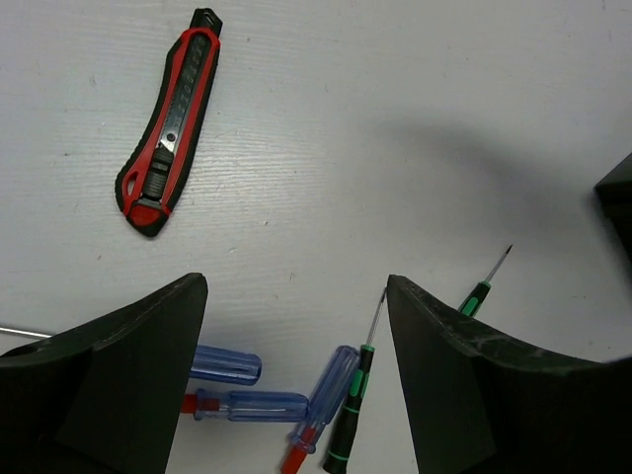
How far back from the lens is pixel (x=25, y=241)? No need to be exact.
The depth is 24 cm.

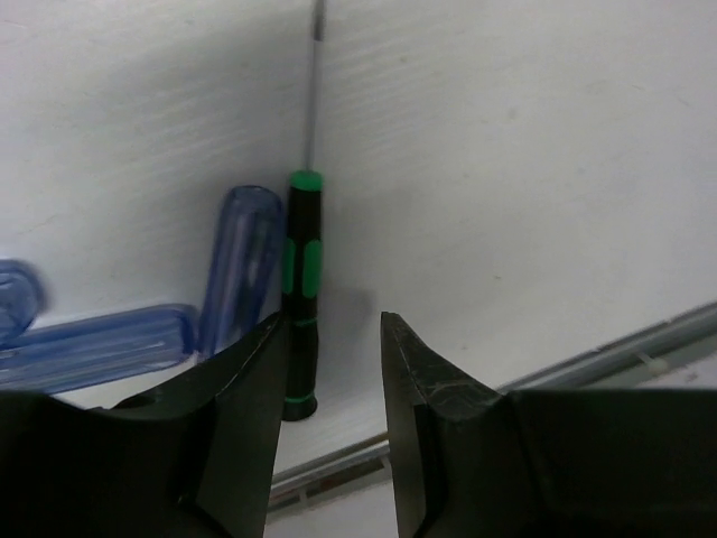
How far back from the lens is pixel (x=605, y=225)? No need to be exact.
The depth is 18 cm.

